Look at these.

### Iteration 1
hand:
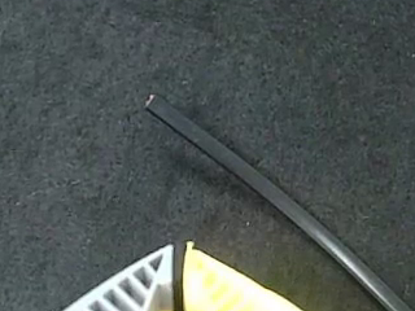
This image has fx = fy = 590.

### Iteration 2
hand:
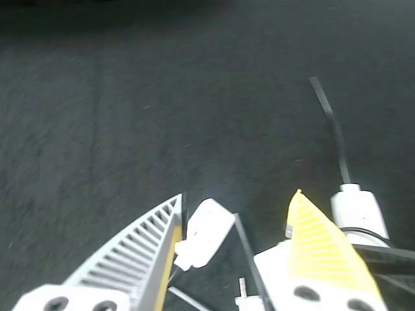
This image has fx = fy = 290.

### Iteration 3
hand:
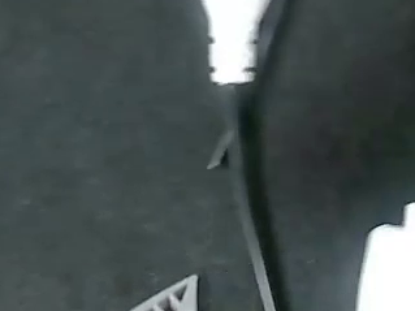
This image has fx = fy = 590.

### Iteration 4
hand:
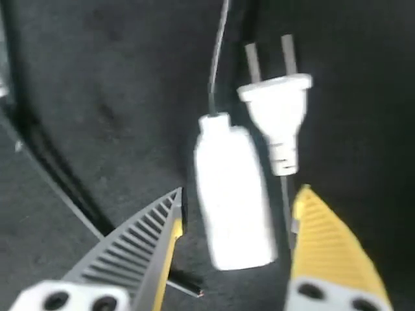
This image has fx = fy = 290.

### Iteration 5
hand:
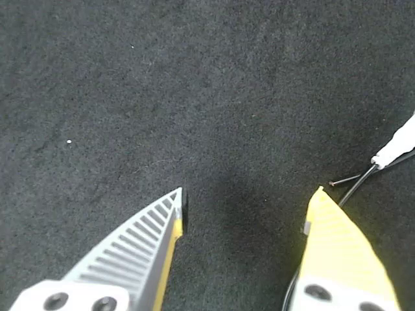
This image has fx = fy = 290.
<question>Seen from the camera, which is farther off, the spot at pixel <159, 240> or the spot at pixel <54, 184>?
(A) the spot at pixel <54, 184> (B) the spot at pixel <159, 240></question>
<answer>(A) the spot at pixel <54, 184></answer>
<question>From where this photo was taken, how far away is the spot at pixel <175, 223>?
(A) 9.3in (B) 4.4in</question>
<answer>(B) 4.4in</answer>
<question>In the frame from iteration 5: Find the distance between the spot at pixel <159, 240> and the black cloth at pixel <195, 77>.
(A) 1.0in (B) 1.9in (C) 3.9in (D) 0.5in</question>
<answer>(C) 3.9in</answer>
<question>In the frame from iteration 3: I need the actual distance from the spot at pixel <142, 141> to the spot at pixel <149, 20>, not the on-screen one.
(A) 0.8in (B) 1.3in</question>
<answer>(B) 1.3in</answer>
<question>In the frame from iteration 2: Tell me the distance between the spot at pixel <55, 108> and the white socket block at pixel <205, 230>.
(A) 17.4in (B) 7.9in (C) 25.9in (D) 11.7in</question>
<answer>(B) 7.9in</answer>
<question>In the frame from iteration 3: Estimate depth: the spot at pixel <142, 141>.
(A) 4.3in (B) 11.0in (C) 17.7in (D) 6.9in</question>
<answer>(D) 6.9in</answer>
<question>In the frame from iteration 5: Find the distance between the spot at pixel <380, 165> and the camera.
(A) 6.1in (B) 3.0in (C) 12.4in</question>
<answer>(A) 6.1in</answer>
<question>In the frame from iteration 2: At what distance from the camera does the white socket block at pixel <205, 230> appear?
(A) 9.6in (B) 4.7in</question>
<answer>(A) 9.6in</answer>
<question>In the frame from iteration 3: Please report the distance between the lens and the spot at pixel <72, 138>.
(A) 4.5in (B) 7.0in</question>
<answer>(B) 7.0in</answer>
